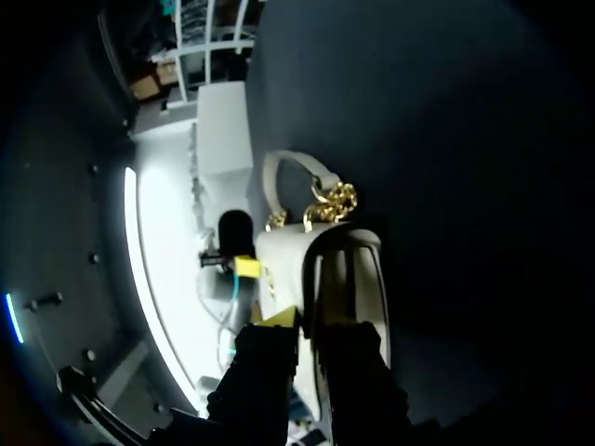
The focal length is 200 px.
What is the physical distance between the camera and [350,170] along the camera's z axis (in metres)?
0.119

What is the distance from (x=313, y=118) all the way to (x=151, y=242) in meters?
3.183

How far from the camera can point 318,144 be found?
0.149m

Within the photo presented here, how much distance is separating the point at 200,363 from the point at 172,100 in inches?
172.67

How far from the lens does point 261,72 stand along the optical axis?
0.909 ft

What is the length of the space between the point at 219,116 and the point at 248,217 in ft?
1.059

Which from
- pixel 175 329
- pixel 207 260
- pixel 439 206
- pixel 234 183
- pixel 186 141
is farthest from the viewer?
pixel 186 141

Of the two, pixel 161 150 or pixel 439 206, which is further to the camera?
pixel 161 150

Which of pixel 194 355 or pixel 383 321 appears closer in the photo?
pixel 383 321

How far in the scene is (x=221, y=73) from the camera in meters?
2.350

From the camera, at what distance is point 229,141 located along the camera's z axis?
17.66 inches

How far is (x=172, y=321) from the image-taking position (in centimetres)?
226.8

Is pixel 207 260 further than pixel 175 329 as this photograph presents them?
No

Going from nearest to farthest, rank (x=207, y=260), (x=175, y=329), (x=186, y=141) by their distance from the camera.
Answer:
(x=207, y=260), (x=175, y=329), (x=186, y=141)

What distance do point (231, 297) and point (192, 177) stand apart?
6.349 ft

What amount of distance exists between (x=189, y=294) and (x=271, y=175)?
9.449 ft

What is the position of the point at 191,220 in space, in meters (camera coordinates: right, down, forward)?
(-1.686, -0.156, 2.518)

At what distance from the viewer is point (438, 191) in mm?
66

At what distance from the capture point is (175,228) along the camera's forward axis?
7.979 feet

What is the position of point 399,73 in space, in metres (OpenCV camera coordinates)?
(0.043, -0.073, 0.062)

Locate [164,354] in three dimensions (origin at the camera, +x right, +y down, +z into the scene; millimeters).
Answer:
(-2294, 1974, 2073)

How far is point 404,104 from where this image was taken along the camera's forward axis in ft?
0.221

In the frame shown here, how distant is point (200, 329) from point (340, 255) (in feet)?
10.458
